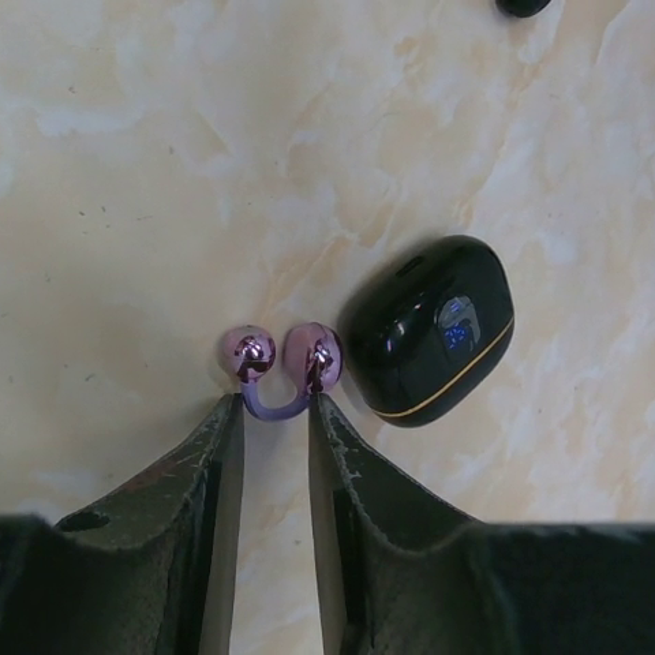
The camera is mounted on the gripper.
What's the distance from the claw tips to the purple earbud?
The gap is 0.7 in.

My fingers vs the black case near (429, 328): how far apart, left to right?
1.6 in right to line up with the black case.

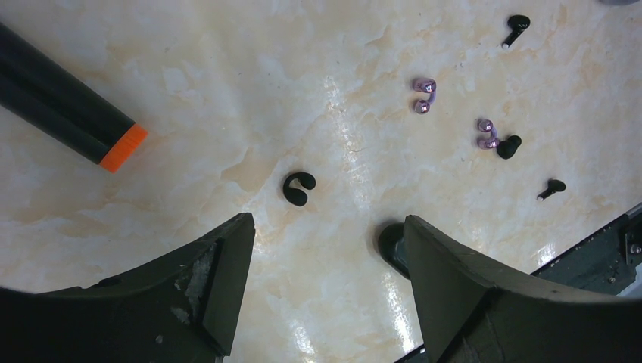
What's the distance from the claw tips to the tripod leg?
The gap is 6.0 in.

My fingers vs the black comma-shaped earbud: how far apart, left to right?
1.0 in left to line up with the black comma-shaped earbud.

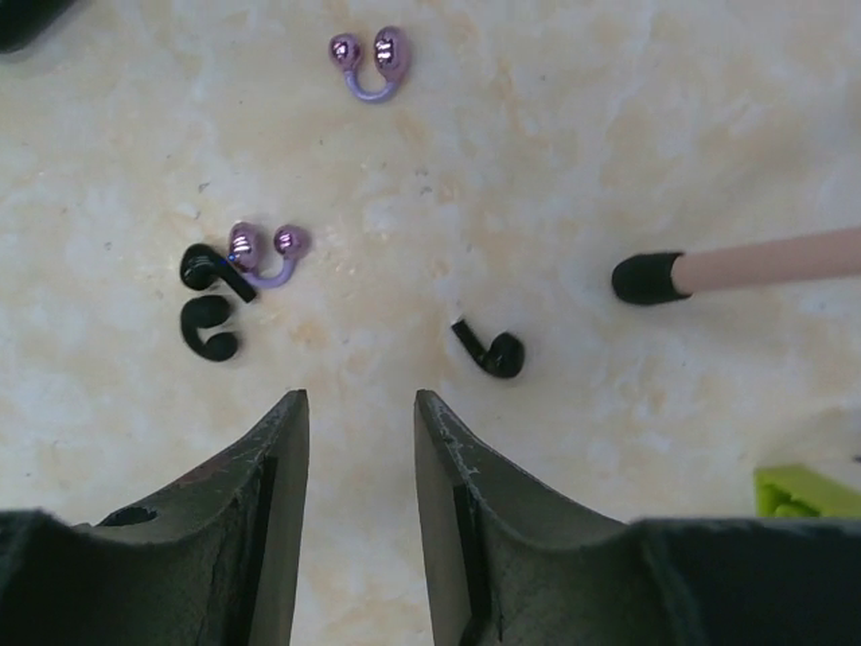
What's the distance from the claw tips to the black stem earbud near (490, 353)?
The gap is 3.6 in.

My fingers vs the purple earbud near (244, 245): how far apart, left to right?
1.8 in left to line up with the purple earbud near (244, 245).

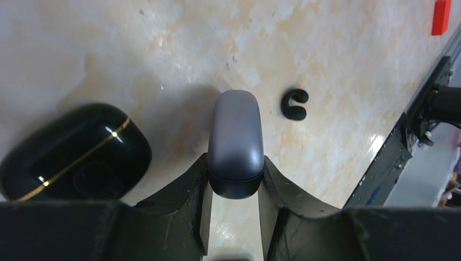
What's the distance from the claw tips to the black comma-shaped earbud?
The gap is 3.2 in.

